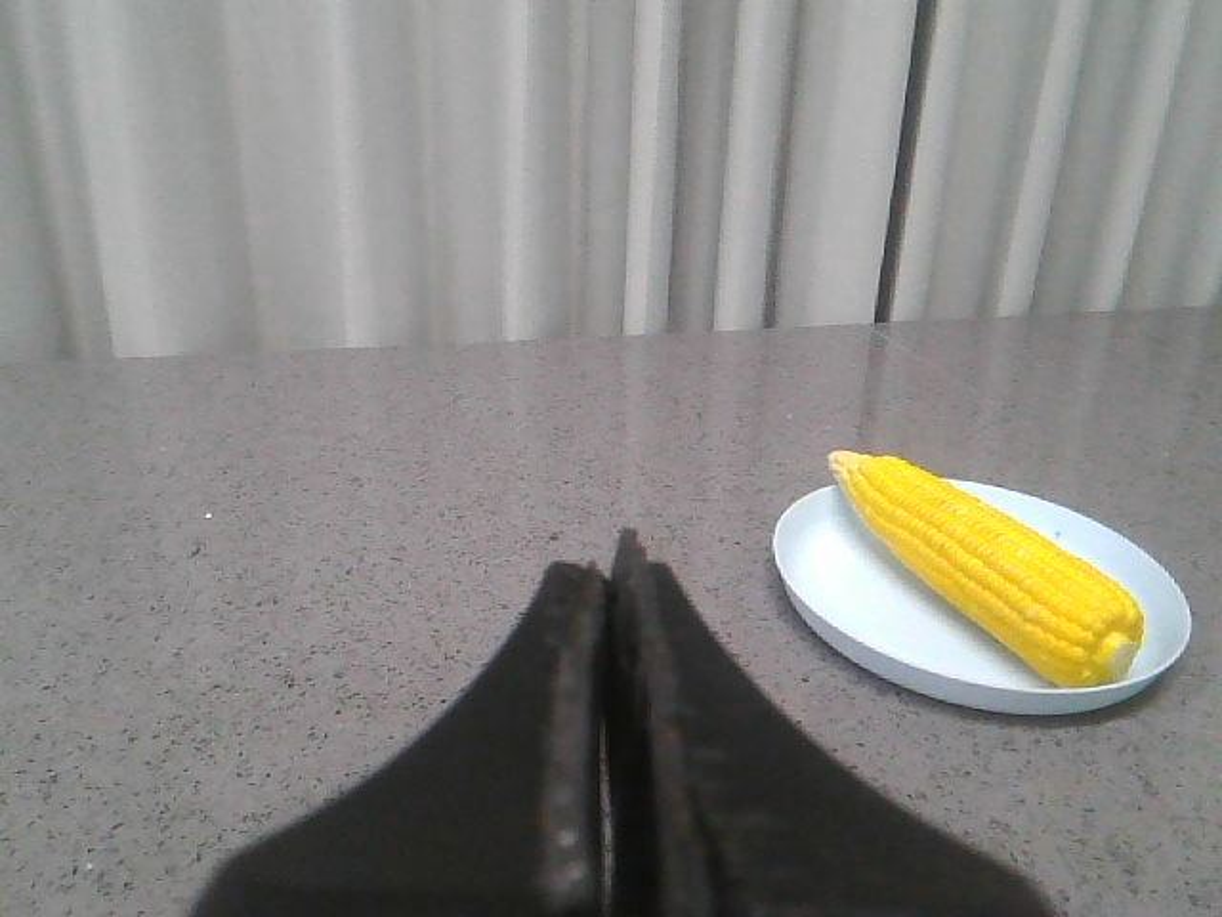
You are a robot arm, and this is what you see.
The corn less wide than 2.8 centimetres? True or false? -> false
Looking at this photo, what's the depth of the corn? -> Depth: 41.4 centimetres.
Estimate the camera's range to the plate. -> The plate sits about 45.0 centimetres away.
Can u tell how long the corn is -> Estimated 17.8 centimetres.
